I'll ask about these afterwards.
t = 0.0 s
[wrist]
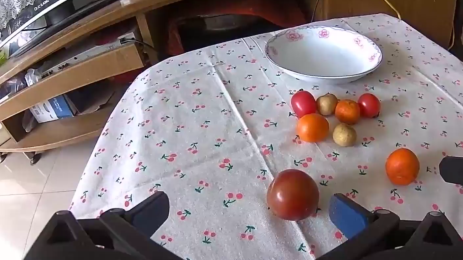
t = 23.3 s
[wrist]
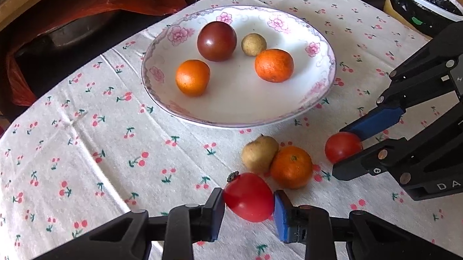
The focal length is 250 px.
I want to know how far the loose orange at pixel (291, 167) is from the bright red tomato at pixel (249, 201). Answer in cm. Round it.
They're about 4 cm apart.
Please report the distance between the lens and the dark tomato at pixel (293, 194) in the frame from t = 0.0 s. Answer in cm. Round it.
Approximately 18 cm.
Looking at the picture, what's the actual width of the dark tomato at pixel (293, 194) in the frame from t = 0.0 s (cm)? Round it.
Just about 4 cm.
